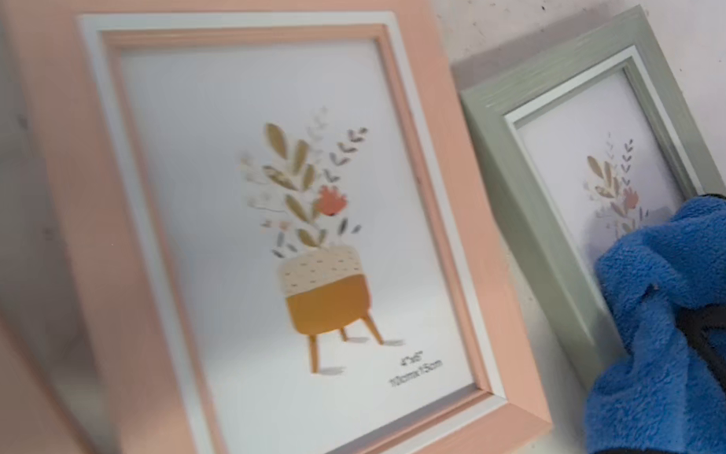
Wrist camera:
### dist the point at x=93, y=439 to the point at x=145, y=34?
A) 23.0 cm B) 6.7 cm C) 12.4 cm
C

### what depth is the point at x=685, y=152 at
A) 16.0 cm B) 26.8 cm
B

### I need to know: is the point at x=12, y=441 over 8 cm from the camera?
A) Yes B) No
A

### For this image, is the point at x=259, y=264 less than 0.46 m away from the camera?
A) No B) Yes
B

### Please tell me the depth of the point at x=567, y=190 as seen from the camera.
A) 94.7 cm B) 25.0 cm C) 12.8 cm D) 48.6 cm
B

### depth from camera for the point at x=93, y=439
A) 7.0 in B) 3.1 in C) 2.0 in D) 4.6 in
A

